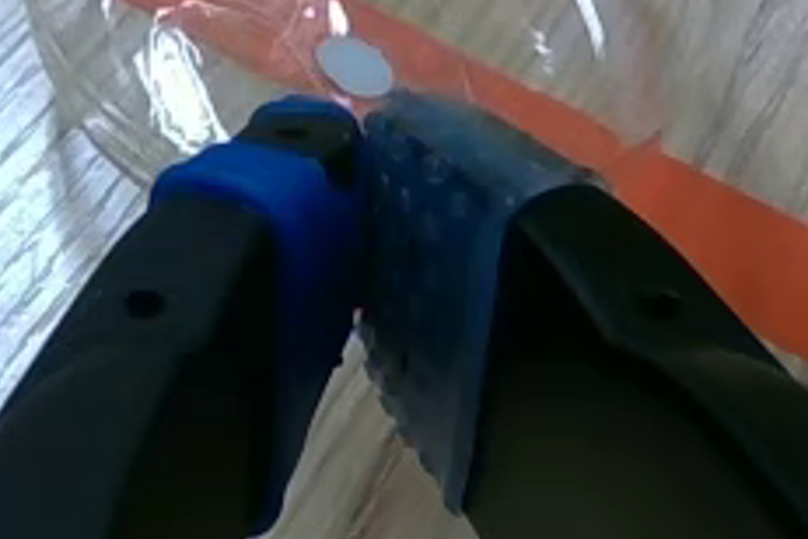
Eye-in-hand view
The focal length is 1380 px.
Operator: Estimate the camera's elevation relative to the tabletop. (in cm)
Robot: 15.8 cm.
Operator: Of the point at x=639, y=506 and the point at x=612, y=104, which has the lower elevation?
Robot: The point at x=612, y=104.
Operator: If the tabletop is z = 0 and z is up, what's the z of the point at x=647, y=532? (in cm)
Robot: 7.5 cm.
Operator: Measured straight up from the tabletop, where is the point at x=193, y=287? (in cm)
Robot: 7.6 cm.
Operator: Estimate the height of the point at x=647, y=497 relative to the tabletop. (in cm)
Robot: 7.6 cm.
